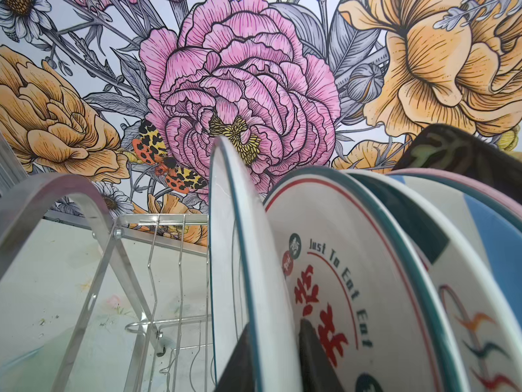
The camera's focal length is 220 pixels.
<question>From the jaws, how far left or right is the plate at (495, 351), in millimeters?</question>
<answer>The lateral offset of the plate at (495, 351) from the gripper fingertips is 65 mm to the right.</answer>
